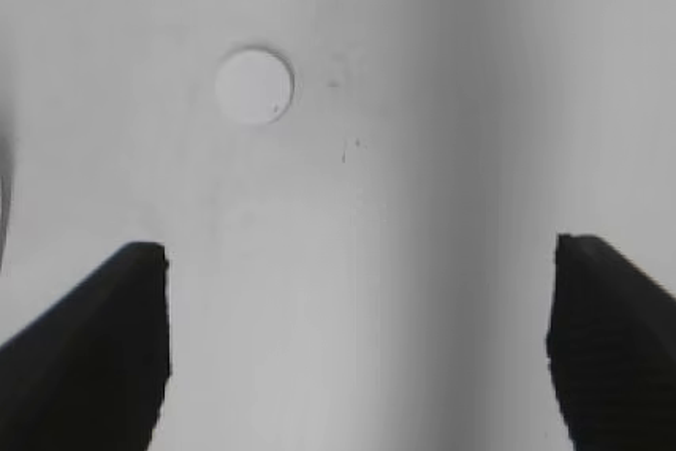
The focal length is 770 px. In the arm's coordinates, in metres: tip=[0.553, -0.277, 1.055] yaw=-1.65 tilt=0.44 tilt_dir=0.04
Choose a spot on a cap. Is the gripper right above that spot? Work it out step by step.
Cap: pixel (252, 86)
Going straight down, the gripper lands at: (382, 188)
Gap right in the image ≈ -0.065 m
Gap up in the image ≈ 0.052 m
Image right, in the arm's axes = (cos(yaw), sin(yaw)) = (cos(-1.65), sin(-1.65)) = (-0.079, -0.997)
Image up, in the arm's axes = (-sin(yaw), cos(yaw)) = (0.997, -0.079)
Move = gap right * image right + gap up * image up = -0.065 * (-0.079, -0.997) + 0.052 * (0.997, -0.079) = (0.057, 0.061) m
Target = tip + move = (0.553, -0.277) + (0.057, 0.061) = (0.610, -0.216) m
Length of the move = sqrt(0.057^2 + 0.061^2) = 0.083 m
Lined up (within 0.02 m)? 0.083 >= 0.02, so no
